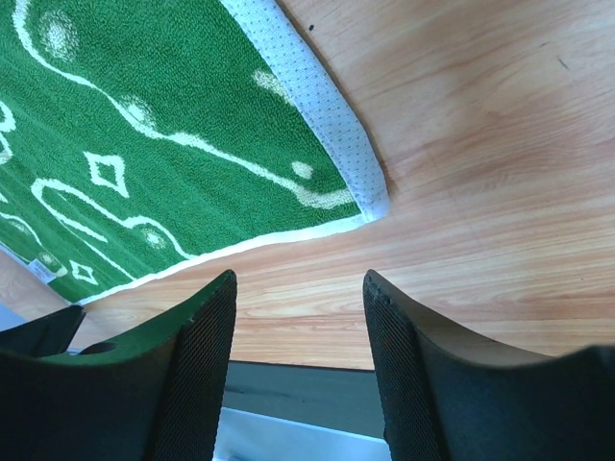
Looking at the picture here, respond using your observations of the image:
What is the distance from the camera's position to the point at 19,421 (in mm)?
40

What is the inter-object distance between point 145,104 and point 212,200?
0.059 meters

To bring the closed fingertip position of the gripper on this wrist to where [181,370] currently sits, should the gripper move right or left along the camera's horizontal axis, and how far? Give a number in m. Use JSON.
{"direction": "left", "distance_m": 0.026}

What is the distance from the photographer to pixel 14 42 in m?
0.180

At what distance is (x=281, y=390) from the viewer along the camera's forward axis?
1.288ft

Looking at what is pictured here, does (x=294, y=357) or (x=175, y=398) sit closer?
(x=175, y=398)

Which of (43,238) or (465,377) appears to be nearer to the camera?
(465,377)

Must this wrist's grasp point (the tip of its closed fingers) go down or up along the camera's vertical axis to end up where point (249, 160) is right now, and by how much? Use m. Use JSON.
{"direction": "up", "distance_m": 0.052}

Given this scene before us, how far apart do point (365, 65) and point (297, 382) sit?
0.310 m

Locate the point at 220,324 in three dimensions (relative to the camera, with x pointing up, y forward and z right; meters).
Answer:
(-0.030, 0.118, -0.026)

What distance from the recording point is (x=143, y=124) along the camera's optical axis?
7.33 inches

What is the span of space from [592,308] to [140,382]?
18.6 cm

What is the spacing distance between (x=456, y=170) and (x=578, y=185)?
0.040 meters

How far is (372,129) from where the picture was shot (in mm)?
146

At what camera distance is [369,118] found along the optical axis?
0.143 metres

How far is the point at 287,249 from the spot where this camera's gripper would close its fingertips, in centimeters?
7.3

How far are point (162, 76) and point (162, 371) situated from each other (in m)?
0.132

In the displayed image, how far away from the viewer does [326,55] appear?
0.133 m

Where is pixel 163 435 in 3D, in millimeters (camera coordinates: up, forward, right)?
(-40, 72, -27)

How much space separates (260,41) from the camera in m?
0.132

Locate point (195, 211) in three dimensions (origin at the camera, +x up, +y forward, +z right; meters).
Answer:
(0.010, 0.224, -0.065)

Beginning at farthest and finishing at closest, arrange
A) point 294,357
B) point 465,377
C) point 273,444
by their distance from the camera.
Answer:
point 273,444, point 294,357, point 465,377

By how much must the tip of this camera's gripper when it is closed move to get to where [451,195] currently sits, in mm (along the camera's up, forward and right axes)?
(34, 3, 62)

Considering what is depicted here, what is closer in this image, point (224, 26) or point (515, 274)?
point (224, 26)

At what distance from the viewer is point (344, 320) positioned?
9.92 inches

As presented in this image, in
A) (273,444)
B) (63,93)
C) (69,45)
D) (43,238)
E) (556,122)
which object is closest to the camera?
(556,122)

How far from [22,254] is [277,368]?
329mm
